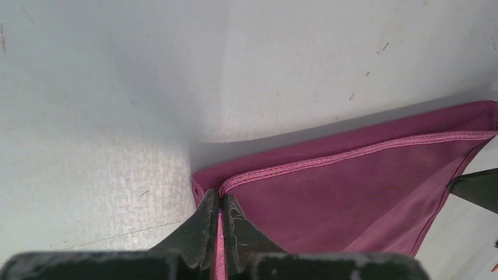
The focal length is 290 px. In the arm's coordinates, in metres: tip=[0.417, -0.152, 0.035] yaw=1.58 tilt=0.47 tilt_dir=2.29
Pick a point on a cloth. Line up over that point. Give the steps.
Cloth: pixel (357, 197)
Where the gripper would land: (211, 181)
Gap right in the picture ≈ 0.119 m
Gap up in the picture ≈ -0.048 m
Picture right, in the arm's axes = (cos(yaw), sin(yaw)) = (cos(1.58), sin(1.58)) = (-0.009, 1.000)
Picture up, in the arm's axes = (-sin(yaw), cos(yaw)) = (-1.000, -0.009)
Move = gap right * picture right + gap up * picture up = 0.119 * (-0.009, 1.000) + (-0.048) * (-1.000, -0.009) = (0.047, 0.119) m
New position = tip + move = (0.417, -0.152) + (0.047, 0.119) = (0.464, -0.033) m
Length of the move = sqrt(0.047^2 + 0.119^2) = 0.128 m
Lined up to begin with (within 0.02 m)? 0.128 >= 0.02, so no
